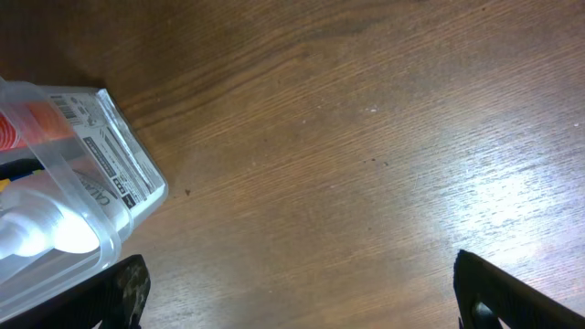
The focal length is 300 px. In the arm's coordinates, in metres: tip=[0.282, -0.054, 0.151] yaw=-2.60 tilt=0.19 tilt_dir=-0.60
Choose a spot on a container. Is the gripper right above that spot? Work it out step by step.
Container: pixel (76, 206)
Spot straight below the gripper: (306, 155)
Offset right in the image ≈ -0.128 m
Offset up in the image ≈ -0.008 m
Image right, in the arm's axes = (cos(yaw), sin(yaw)) = (cos(-2.60), sin(-2.60)) = (-0.857, -0.516)
Image up, in the arm's axes = (-sin(yaw), cos(yaw)) = (0.516, -0.857)
Move = offset right · image right + offset up · image up = -0.128 · (-0.857, -0.516) + (-0.008) · (0.516, -0.857) = (0.106, 0.073) m
Target = tip + move = (0.282, -0.054) + (0.106, 0.073) = (0.388, 0.019) m
Length of the move = √(0.106² + 0.073²) = 0.129 m
Lined up (within 0.02 m)? 0.129 ≥ 0.02, so no
